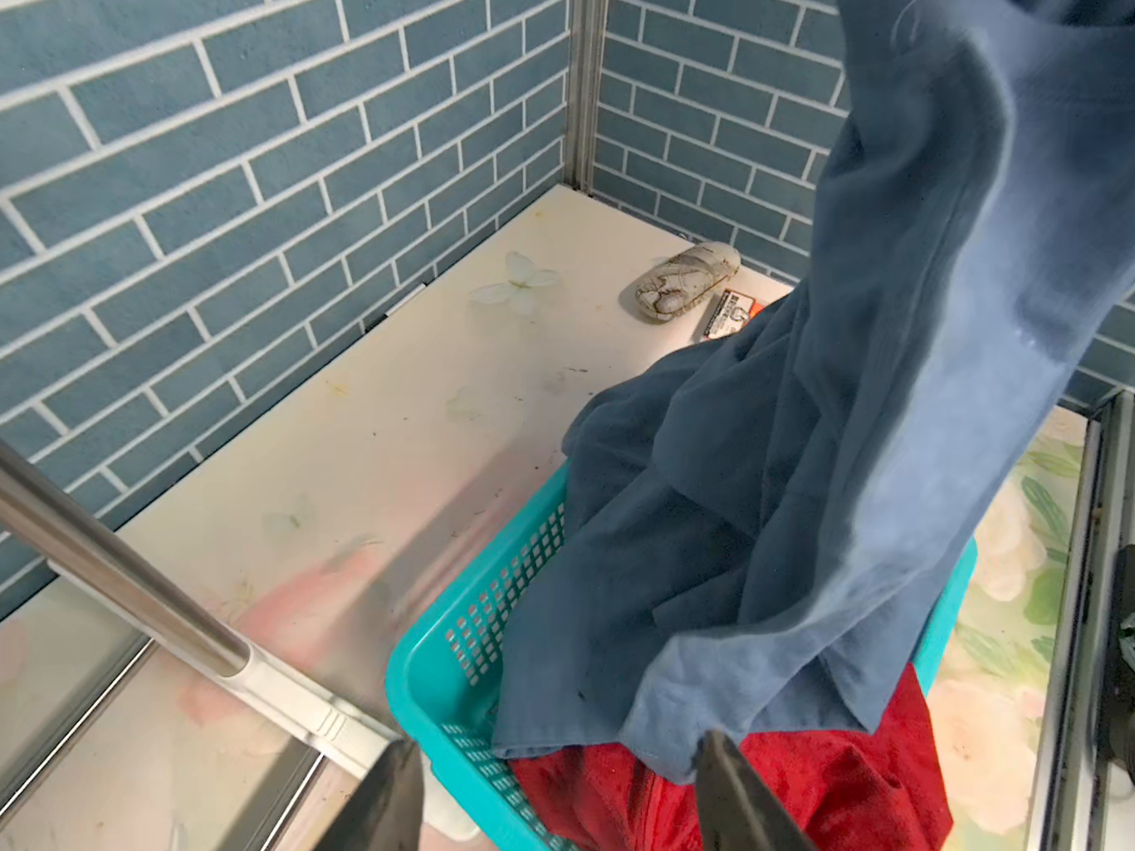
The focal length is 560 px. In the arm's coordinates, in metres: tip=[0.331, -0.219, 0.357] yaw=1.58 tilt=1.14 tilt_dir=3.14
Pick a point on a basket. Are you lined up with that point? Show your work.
Basket: pixel (432, 669)
Where the gripper would land if lowered vertically: (542, 846)
Error right in the picture: about -0.070 m
Error up in the picture: about 0.088 m
Picture right, in the arm's axes = (cos(yaw), sin(yaw)) = (cos(1.58), sin(1.58)) = (-0.009, 1.000)
Picture up, in the arm's axes = (-sin(yaw), cos(yaw)) = (-1.000, -0.009)
Move = error right * picture right + error up * picture up = -0.070 * (-0.009, 1.000) + 0.088 * (-1.000, -0.009) = (-0.087, -0.071) m
Target = tip + move = (0.331, -0.219) + (-0.087, -0.071) = (0.244, -0.290) m
Distance to move = sqrt((-0.087)^2 + (-0.071)^2) = 0.112 m
Lined up (within 0.02 m)? 0.112 >= 0.02, so no
